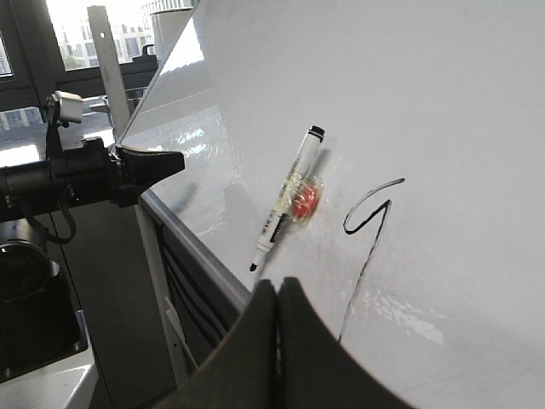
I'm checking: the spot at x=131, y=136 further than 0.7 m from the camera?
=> yes
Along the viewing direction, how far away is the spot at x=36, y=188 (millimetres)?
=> about 413 mm
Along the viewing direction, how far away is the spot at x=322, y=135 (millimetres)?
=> about 354 mm
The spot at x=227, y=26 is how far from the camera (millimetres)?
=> about 699 mm
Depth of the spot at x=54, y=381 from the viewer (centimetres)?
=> about 45.2 cm
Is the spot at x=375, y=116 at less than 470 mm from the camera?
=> yes
